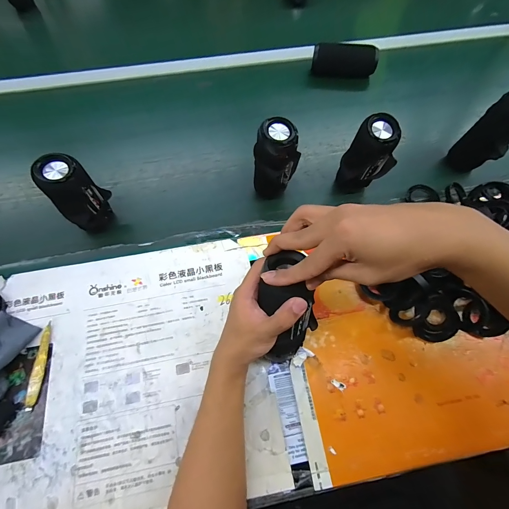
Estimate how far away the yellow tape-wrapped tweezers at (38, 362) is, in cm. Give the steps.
Edge pixels: (50, 323), (27, 411)
Physical size across the view ≈ 13.3 cm
Apparent size = √((50 − 27)² + (411 − 323)²) = 91 px
Focal length ≈ 270 px
Depth = focal length × physical size / apparent size = 270 × 13.3 / 91 = 39.5 cm
